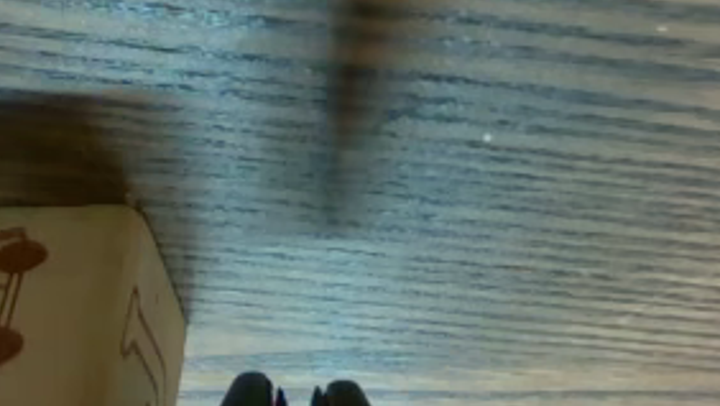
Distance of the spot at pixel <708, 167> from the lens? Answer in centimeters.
9.4
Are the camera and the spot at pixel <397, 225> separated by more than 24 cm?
no
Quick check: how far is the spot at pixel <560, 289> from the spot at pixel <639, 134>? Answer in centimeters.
2.9
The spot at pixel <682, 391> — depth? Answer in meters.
0.134
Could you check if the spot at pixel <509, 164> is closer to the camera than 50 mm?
no
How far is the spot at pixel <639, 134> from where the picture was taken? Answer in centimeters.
9.0
